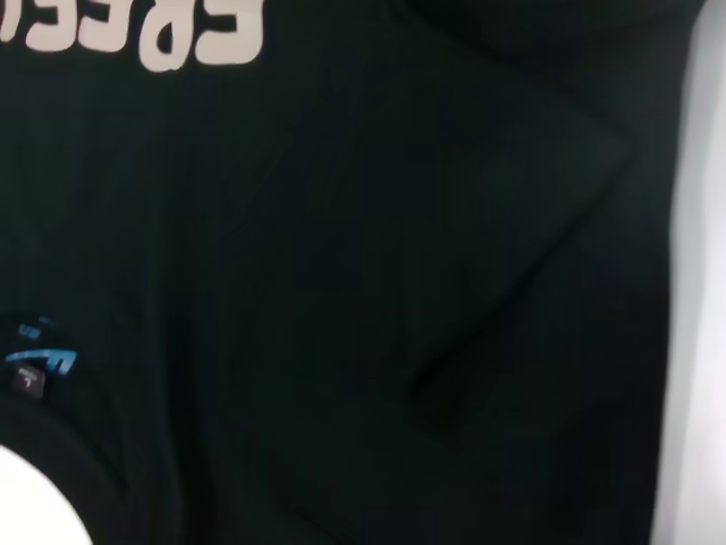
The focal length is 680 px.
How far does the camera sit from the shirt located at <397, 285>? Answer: Approximately 0.236 m.
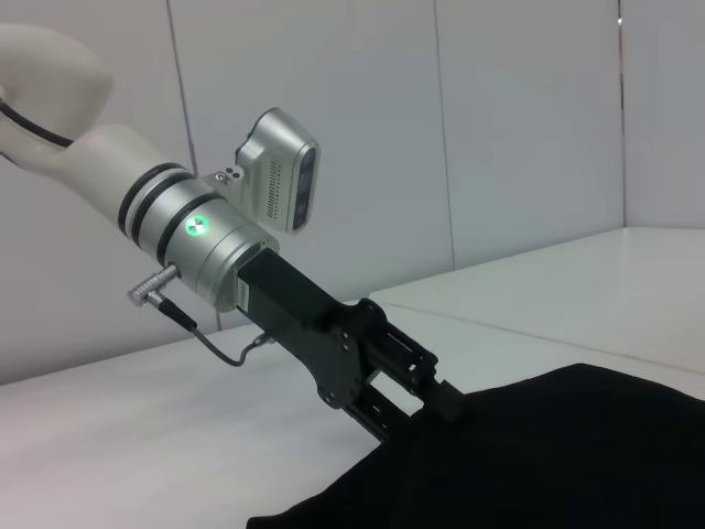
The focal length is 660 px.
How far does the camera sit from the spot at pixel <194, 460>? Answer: Approximately 0.463 m.
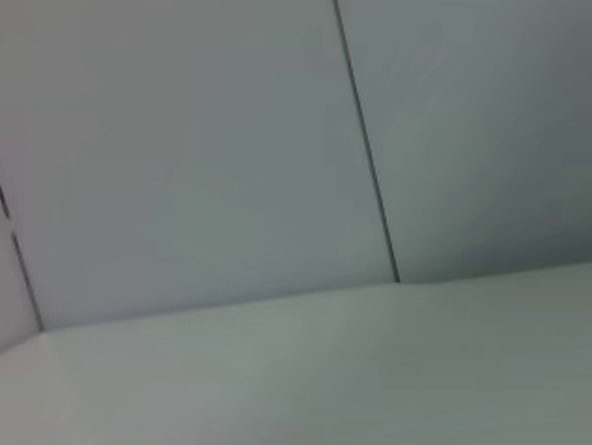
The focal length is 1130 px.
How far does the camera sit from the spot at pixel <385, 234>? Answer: Approximately 1.002 m.
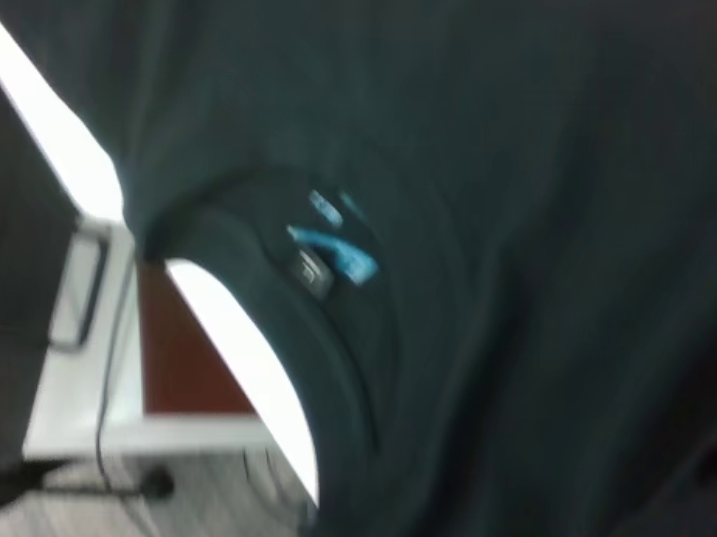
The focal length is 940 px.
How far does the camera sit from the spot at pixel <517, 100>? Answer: Approximately 0.286 m.
